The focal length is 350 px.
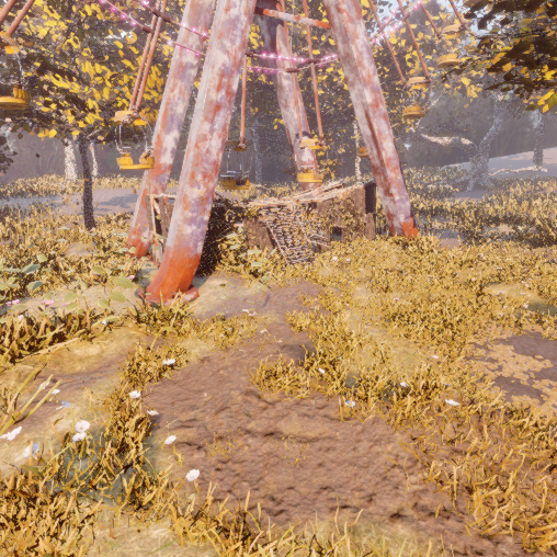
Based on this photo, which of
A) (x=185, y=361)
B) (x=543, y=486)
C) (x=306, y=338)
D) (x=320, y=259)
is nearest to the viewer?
(x=543, y=486)

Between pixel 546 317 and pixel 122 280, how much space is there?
13.9m

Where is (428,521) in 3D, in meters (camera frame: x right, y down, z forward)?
(2.10, 3.41, 5.26)

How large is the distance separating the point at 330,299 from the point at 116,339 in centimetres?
798

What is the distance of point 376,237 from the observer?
967 inches

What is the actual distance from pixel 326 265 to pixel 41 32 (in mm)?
24715

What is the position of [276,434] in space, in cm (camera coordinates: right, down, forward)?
(-5, 293, 682)

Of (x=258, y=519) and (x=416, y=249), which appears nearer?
(x=258, y=519)

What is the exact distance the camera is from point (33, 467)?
5263 millimetres

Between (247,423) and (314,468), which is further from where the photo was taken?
(247,423)

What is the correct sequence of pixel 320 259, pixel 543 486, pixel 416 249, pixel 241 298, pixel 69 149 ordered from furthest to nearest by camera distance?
1. pixel 69 149
2. pixel 416 249
3. pixel 320 259
4. pixel 241 298
5. pixel 543 486

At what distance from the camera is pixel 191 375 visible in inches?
345

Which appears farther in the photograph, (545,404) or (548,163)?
(548,163)

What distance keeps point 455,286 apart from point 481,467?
10.2m

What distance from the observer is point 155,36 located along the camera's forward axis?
14994 mm

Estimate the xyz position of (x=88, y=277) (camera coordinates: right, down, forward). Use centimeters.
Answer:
(-897, -5, 1620)

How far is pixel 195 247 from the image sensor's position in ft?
47.6

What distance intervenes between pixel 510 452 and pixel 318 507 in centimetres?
325

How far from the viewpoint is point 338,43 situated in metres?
18.0

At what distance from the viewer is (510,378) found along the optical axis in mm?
9289

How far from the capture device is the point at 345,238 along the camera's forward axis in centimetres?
2272

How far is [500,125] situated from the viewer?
185 feet

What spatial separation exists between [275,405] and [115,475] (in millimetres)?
3211
